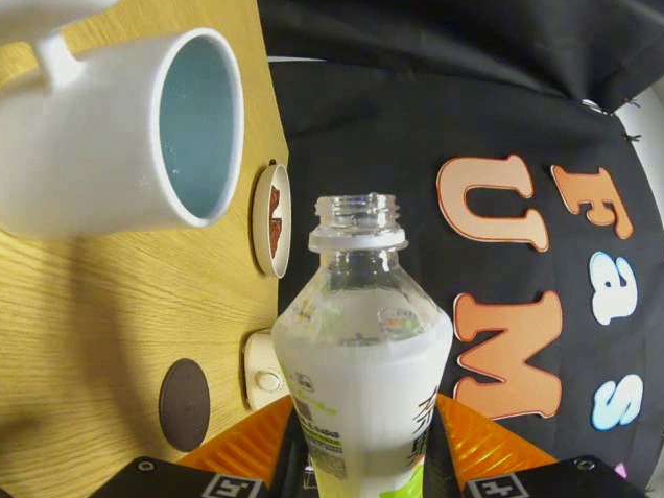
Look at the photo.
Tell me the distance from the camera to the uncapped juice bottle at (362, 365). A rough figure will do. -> 82 mm
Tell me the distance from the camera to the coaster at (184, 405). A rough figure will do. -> 239 mm
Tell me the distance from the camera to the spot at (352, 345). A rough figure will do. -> 84 mm
